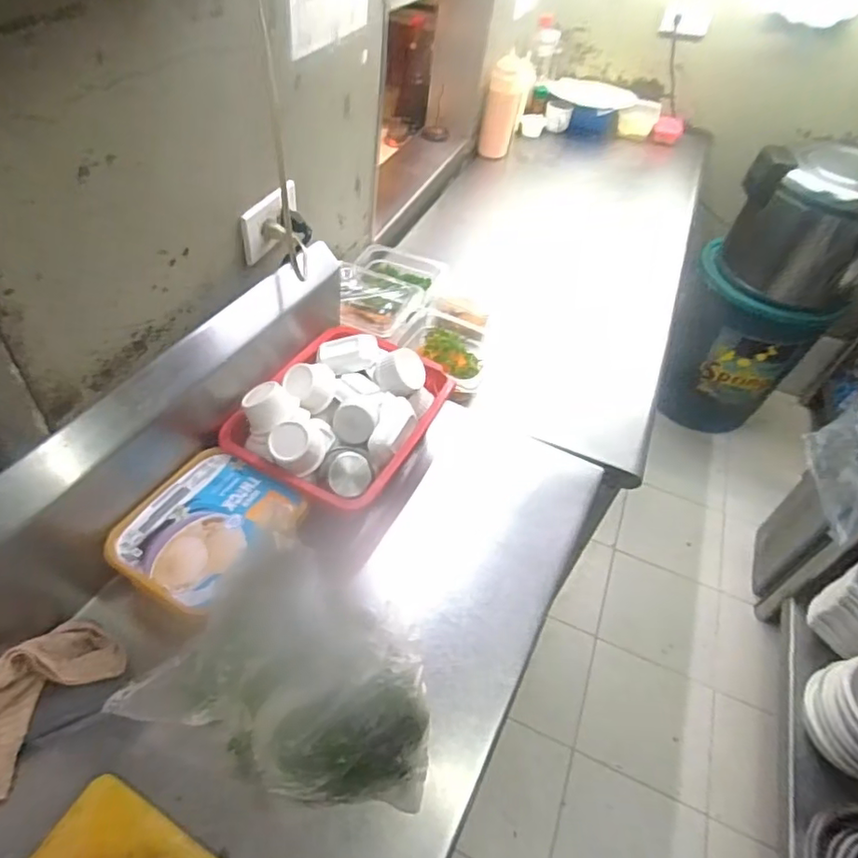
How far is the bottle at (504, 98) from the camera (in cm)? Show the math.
Edges: (513, 50), (492, 160)
True size ≈ 29.9 cm
Size in pixels = √((513 - 492)² + (160 - 50)²) = 112 px
Focal length ≈ 580 px
Depth = focal length · true size / size in pixels = 580 · 29.9 / 112 = 154.8 cm
